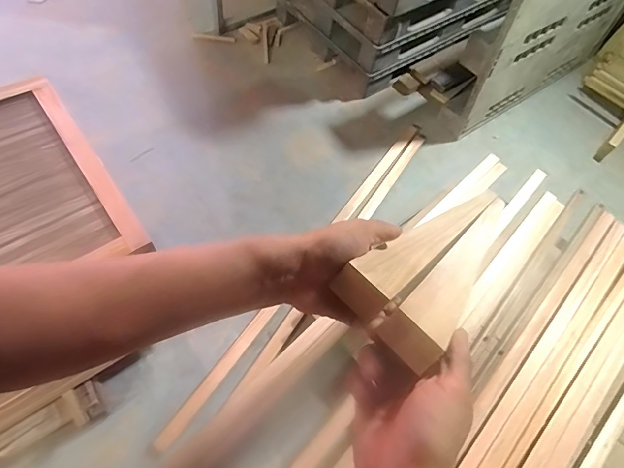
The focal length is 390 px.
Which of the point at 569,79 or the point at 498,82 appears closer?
the point at 498,82

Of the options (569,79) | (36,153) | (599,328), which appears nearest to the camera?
(36,153)

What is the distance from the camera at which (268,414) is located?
115.9 centimetres

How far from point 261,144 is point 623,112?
1967mm

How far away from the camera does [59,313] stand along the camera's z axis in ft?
0.897

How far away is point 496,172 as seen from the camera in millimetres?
1656

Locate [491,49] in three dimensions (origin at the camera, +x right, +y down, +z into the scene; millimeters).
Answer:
(737, -755, 1606)

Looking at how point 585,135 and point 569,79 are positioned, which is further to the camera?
point 569,79

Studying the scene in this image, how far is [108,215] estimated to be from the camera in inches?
34.52

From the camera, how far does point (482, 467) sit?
107.6cm

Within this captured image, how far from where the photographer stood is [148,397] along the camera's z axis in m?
1.325

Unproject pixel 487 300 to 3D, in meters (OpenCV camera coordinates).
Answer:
(0.595, 0.225, 1.330)

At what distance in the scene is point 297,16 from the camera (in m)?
2.194

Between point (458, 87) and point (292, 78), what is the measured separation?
880 mm

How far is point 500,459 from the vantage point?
42.75 inches

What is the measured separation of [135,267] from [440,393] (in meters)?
0.240

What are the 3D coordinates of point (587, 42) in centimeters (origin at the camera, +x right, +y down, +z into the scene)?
(153.8, -107.2, 218.6)

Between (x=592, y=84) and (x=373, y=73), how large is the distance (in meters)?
1.303

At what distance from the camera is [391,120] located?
77.23 inches

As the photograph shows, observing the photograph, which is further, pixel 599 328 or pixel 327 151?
pixel 327 151

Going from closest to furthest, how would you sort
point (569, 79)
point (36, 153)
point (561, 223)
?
point (36, 153) → point (561, 223) → point (569, 79)

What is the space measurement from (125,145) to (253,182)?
22.95 inches

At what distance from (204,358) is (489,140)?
1626 millimetres
